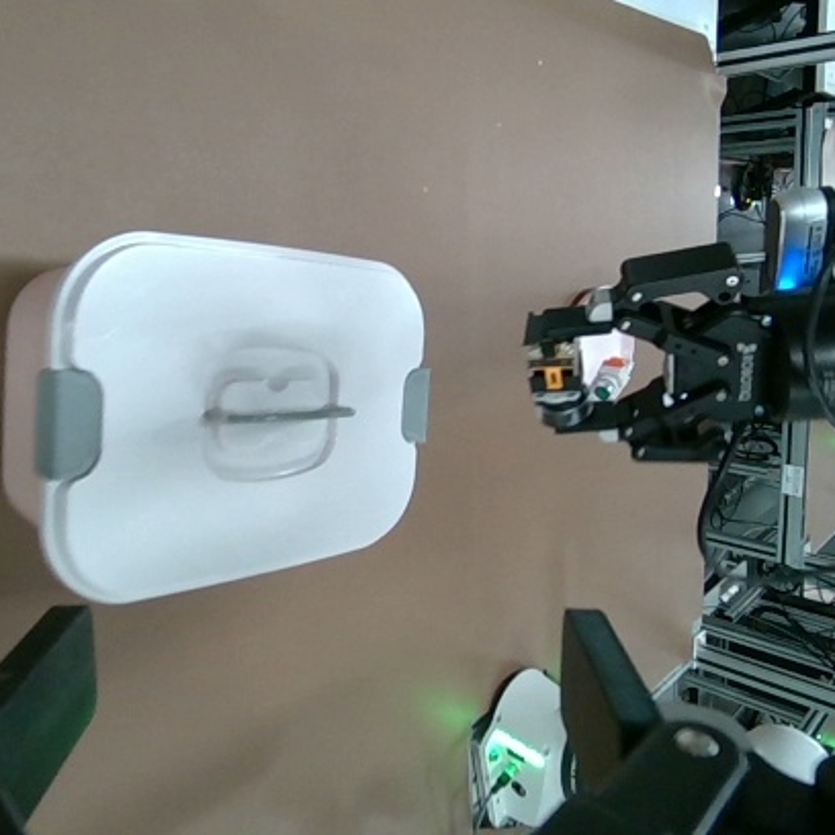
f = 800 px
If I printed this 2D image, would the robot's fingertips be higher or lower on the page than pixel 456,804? The robot's fingertips are higher in the 2D image.
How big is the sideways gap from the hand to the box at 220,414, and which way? That's 3.8 inches left.
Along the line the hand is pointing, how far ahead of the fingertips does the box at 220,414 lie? It's 14.9 inches.
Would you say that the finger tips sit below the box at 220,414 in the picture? Yes.
